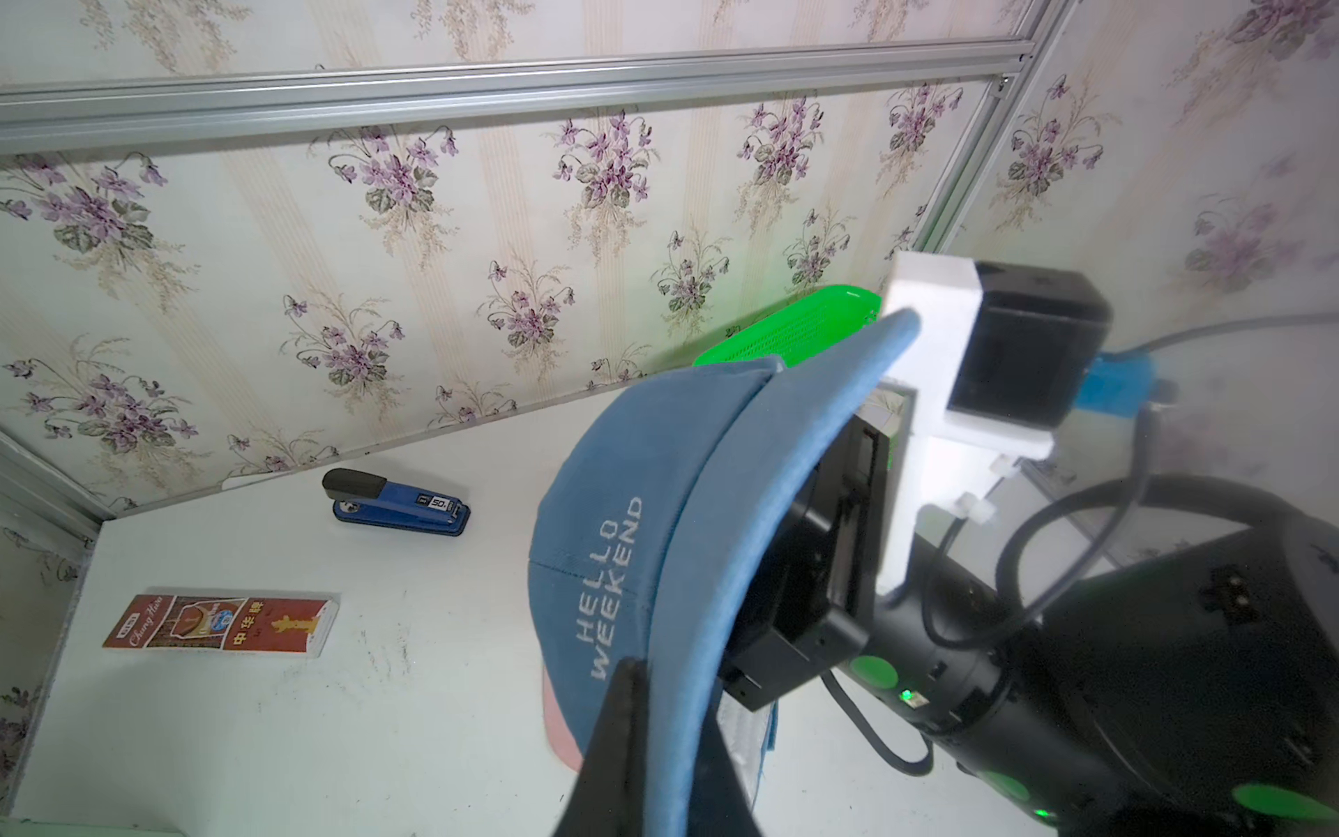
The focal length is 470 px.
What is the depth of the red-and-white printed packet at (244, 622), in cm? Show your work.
Actual span: about 19.8 cm
Opposite edges: (121, 617), (330, 626)
Apparent span = sqrt((330 - 121)^2 + (626 - 617)^2) = 209 px
Distance from the camera = focal length * actual span / apparent span = 470 * 19.8 / 209 = 44.5 cm
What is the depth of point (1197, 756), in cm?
11.2
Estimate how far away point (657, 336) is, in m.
0.728
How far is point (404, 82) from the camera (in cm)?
37.4
